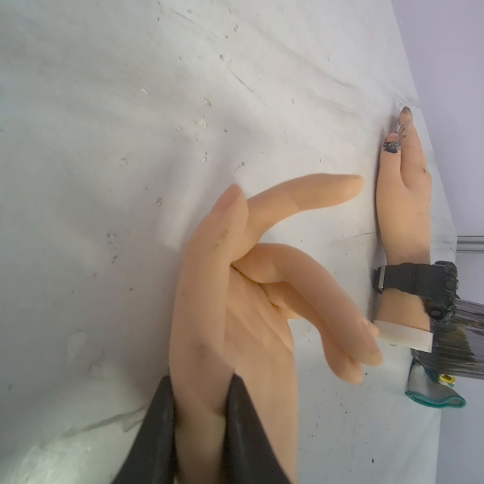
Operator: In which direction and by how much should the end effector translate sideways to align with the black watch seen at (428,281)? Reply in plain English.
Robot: The left/right gap between the gripper fingers and the black watch seen at (428,281) measures 206mm to the right.
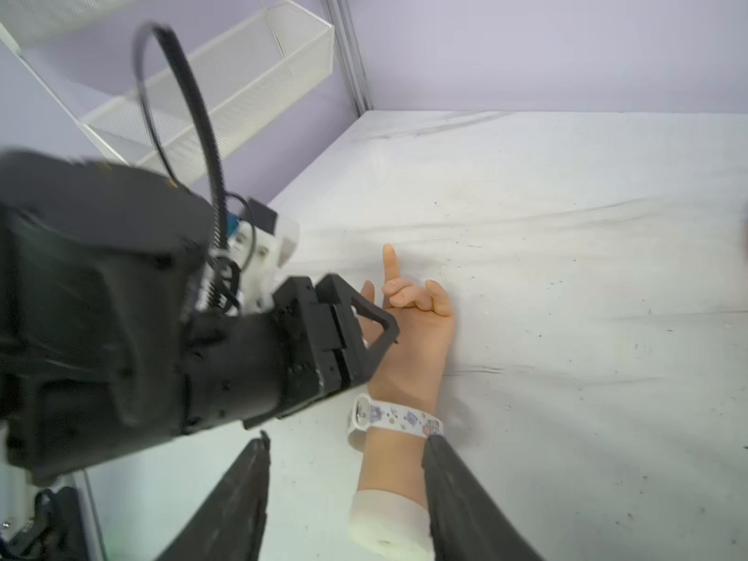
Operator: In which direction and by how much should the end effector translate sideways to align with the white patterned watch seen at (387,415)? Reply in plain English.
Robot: The left/right gap between the gripper fingers and the white patterned watch seen at (387,415) measures 29mm to the right.
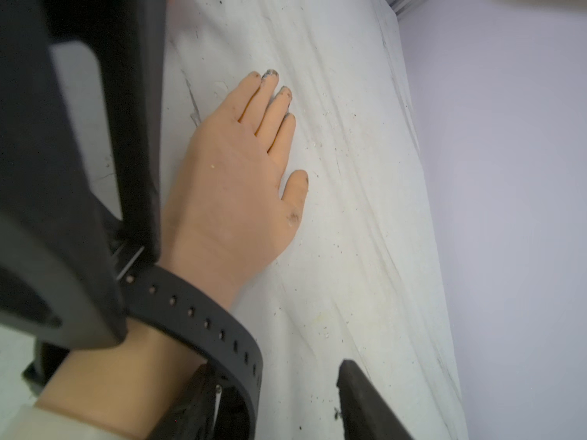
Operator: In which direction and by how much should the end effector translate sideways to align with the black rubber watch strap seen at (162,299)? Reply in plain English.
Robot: The left/right gap between the gripper fingers and the black rubber watch strap seen at (162,299) measures 34mm to the left.
